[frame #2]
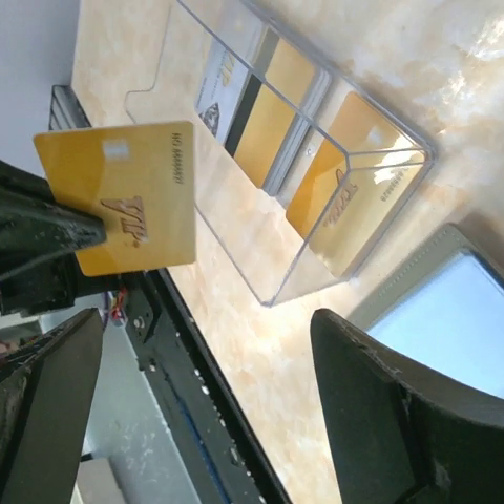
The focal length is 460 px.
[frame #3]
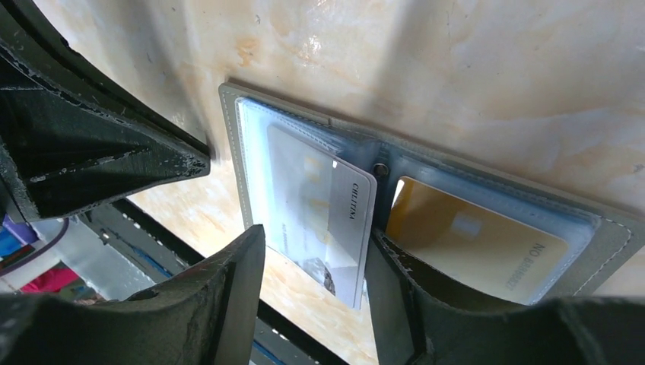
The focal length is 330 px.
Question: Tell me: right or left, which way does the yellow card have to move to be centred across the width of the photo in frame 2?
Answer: Right

